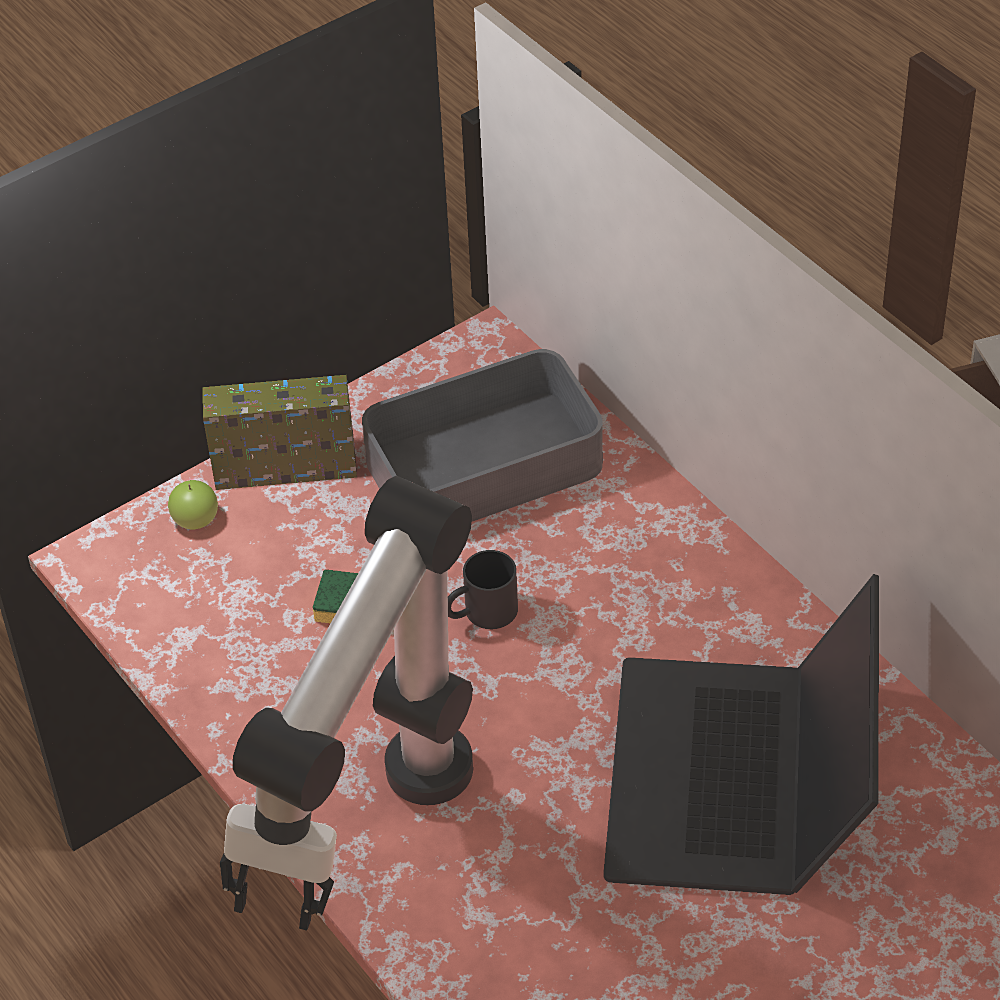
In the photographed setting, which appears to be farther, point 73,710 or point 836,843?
point 73,710

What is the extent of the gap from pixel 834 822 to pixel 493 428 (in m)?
0.901

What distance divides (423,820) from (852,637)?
1.953 feet

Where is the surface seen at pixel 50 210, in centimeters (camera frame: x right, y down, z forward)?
(-60.5, -38.9, 335.1)

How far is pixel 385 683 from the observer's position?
122.14 inches

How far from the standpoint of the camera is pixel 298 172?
11.816ft

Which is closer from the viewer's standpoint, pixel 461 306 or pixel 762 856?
pixel 762 856

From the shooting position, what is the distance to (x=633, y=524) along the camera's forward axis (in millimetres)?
3520

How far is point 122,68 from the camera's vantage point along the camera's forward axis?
18.698ft

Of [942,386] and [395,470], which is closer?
[942,386]

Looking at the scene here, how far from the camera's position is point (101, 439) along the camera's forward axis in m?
3.683

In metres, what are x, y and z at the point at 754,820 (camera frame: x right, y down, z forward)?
(0.323, 0.407, 3.161)

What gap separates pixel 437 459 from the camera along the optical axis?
3613mm

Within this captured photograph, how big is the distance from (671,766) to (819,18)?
2.947 metres

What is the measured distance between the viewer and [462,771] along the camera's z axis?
320.0 cm

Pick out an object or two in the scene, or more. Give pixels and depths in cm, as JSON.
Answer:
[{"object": "mug", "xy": [488, 590], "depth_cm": 334.0}, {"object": "laptop", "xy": [746, 763], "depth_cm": 322.0}]

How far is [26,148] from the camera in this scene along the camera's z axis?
5.519 m

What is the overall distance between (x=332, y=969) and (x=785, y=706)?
1.147 metres
